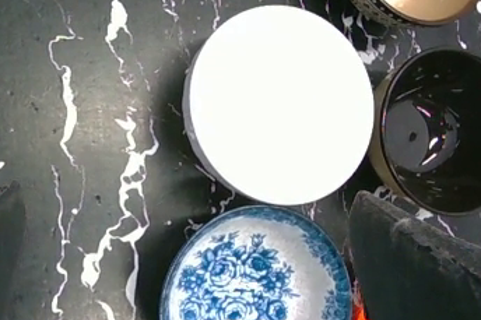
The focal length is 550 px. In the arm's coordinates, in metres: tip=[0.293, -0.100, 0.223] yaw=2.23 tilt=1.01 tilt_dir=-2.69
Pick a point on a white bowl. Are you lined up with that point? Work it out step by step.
White bowl: pixel (277, 95)
Going straight down, the gripper lands at: (90, 190)
Error right in the image: about 0.098 m
Error up in the image: about 0.055 m
Image right, in the arm's axes = (cos(yaw), sin(yaw)) = (cos(2.23), sin(2.23)) = (-0.612, 0.790)
Image up, in the arm's axes = (-sin(yaw), cos(yaw)) = (-0.790, -0.612)
Move = error right * image right + error up * image up = 0.098 * (-0.612, 0.790) + 0.055 * (-0.790, -0.612) = (-0.103, 0.044) m
Target = tip + move = (0.293, -0.100) + (-0.103, 0.044) = (0.190, -0.056) m
Distance to move = sqrt((-0.103)^2 + 0.044^2) = 0.112 m
Lined up (within 0.02 m)? 0.112 >= 0.02, so no
